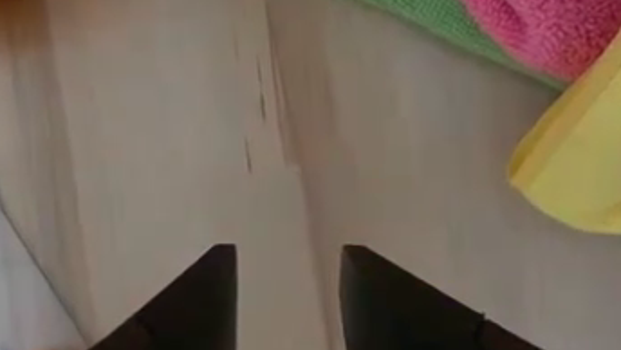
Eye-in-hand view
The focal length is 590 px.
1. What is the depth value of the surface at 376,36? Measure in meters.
0.230 m.
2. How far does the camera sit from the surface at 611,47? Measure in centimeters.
16.2 cm.
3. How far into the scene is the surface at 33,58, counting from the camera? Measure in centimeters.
27.2 cm.
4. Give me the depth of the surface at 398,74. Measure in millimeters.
229 mm.
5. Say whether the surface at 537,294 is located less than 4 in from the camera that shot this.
No.
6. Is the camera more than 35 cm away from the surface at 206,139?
No.
